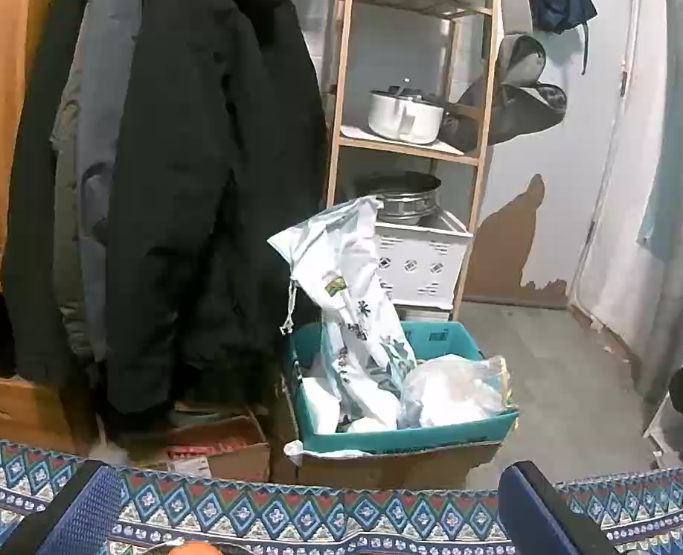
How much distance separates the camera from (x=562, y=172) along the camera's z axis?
1.703 meters

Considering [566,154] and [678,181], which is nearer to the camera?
[678,181]

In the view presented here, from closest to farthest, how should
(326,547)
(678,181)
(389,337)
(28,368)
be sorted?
(326,547) < (28,368) < (389,337) < (678,181)

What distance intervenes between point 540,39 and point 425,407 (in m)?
1.503

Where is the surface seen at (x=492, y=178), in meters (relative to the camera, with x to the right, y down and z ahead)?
(0.585, -0.394, 1.684)

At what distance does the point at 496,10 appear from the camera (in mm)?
756

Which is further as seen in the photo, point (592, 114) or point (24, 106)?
point (592, 114)

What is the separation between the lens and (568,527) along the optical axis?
0.252 feet

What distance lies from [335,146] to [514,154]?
111.8 cm

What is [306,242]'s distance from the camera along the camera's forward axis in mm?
612

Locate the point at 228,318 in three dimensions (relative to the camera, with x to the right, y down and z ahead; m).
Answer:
(-0.180, 0.065, 0.712)

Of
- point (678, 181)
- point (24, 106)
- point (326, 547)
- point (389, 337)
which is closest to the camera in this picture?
point (326, 547)

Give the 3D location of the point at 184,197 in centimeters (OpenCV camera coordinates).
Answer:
(-20.1, -10.7, 56.3)

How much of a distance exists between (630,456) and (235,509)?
124.2 cm

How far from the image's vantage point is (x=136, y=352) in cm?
58.9

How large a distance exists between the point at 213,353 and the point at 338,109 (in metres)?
0.478

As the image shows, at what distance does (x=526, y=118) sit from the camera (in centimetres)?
86.1

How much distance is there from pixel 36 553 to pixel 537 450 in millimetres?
1275

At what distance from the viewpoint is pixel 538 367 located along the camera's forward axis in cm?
149.7

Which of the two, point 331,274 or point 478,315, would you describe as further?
point 478,315

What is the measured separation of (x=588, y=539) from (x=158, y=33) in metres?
0.644

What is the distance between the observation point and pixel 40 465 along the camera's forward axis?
1.380 feet

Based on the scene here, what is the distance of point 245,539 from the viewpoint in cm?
41.1
